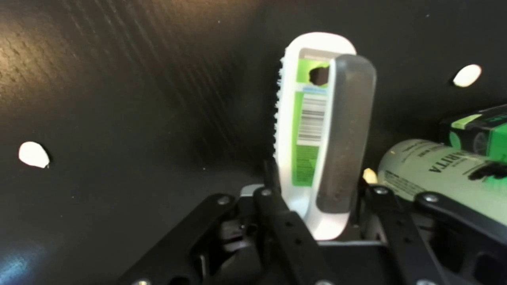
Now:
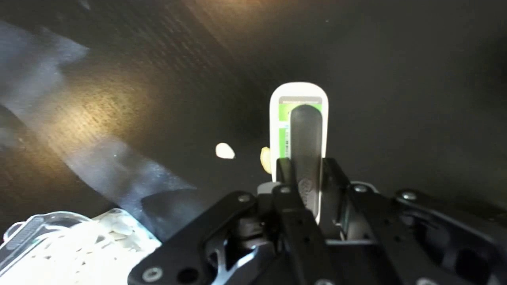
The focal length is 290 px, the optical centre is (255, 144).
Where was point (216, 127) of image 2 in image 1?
[27, 118]
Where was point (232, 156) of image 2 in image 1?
[45, 163]
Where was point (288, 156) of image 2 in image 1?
moved
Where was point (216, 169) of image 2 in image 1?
[17, 177]
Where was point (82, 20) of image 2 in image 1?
out of view
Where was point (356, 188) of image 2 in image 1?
on the gripper
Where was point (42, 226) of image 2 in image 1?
out of view
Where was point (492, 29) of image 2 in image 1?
[390, 91]
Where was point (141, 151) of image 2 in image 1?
out of view
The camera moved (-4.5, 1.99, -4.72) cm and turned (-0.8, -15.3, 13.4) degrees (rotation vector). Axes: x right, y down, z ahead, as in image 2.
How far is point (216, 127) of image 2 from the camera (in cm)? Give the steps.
In image 1: (27, 118)
Lens distortion: small
Corrected for the turn = (27, 118) rotated by (0.8, 15.3, -13.4) degrees = (132, 156)
Shift in x = 132 - 216 = -84 px
Pixels from centre = 132 - 255 = -123 px
Depth = (focal length * move right - pixels from centre * move ahead) / shift = (290 * (-4.5) - (-123) * (-4.72)) / (-84) = (-1305 - 580.56) / (-84) = -1885.56 / (-84) = 22.4 cm
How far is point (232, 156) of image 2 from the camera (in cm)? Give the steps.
In image 1: (45, 163)
Lens distortion: small
Corrected for the turn = (45, 163) rotated by (0.8, 15.3, -13.4) degrees = (153, 190)
Shift in x = 153 - 232 = -79 px
Pixels from centre = 153 - 255 = -102 px
Depth = (focal length * move right - pixels from centre * move ahead) / shift = (290 * (-4.5) - (-102) * (-4.72)) / (-79) = (-1305 - 481.44) / (-79) = -1786.44 / (-79) = 22.6 cm
